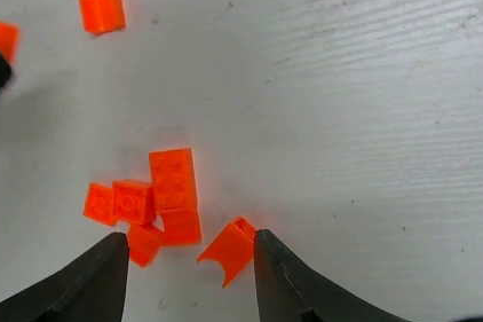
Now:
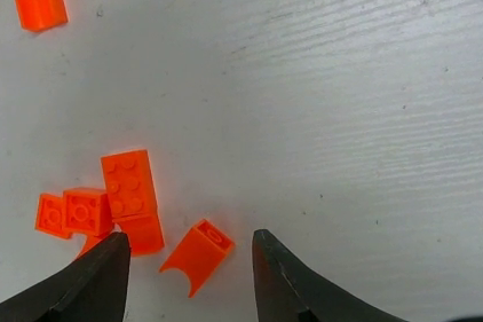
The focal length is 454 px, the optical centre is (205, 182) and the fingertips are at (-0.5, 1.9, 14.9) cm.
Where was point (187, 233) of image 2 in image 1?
[224, 228]
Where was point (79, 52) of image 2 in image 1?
[134, 55]
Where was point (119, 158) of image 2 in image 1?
[165, 155]
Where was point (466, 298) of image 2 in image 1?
out of view
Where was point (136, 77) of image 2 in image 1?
[186, 81]
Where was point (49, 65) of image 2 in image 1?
[106, 66]
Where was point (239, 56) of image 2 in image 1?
[283, 67]
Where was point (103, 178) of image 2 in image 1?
[150, 172]
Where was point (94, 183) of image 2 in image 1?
[141, 177]
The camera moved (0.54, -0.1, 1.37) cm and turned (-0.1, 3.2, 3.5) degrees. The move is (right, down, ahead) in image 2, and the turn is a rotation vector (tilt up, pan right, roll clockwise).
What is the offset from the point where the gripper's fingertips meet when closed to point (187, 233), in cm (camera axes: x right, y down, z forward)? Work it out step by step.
Match in image 1: (224, 228)
Lens distortion: small, but the parallax is too slight for a reliable depth
Depth ≈ 17.7 cm
Right of the camera = (x − centre x) × depth ÷ focal length = (187 − 205) × 17.7 ÷ 454 = -0.7 cm
Down from the camera = (y − centre y) × depth ÷ focal length = (233 − 182) × 17.7 ÷ 454 = 2.0 cm
From the fingertips = (right, down, depth) − fingertips = (-0.7, 2.0, 17.7) − (-0.5, 1.9, 14.9) = (-0.2, 0.1, 2.8) cm
Would the fingertips close on that exact spot? no
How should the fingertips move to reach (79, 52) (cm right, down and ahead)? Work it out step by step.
Match in image 1: (134, 55)
Lens distortion: small
Corrected for the turn = (134, 55) rotated by (0.1, -3.2, -3.5) degrees = (100, 58)
Parallax in x = 100 − 79 = 21 px
Pixels from centre = 100 − 205 = -105 px
Depth = (focal length × move right − pixels from centre × move ahead) ÷ parallax = (454 × 0.54 − (-105) × 1.37) ÷ 21 = (245.16 − (-143.85)) ÷ 21 = 389.01 ÷ 21 = 18.5 cm
Right of the camera = (x − centre x) × depth ÷ focal length = (79 − 205) × 18.5 ÷ 454 = -5.1 cm
Down from the camera = (y − centre y) × depth ÷ focal length = (52 − 182) × 18.5 ÷ 454 = -5.3 cm
From the fingertips = (right, down, depth) − fingertips = (-5.1, -5.3, 18.5) − (-0.5, 1.9, 14.9) = (-4.6, -7.2, 3.6) cm
Would the fingertips close on that exact spot? no
